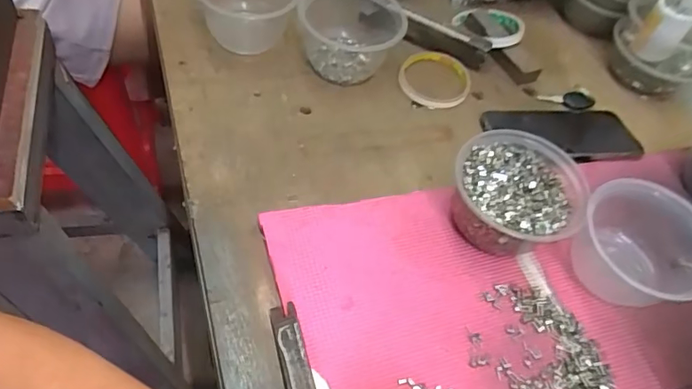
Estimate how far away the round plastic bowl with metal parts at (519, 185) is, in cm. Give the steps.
Endpoints: (452, 193), (589, 192)
Actual span ≈ 12.4 cm
Span in pixels = sqrt((589 - 452)^2 + (193 - 192)^2) = 137 px
Focal length ≈ 500 px
Depth = focal length * actual span / span in pixels = 500 * 12.4 / 137 = 45.3 cm
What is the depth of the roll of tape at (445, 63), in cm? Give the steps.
Endpoints: (397, 80), (471, 80)
Actual span ≈ 8.6 cm
Span in pixels = 471 - 397 = 74 px
Depth = focal length * actual span / span in pixels = 500 * 8.6 / 74 = 58.1 cm
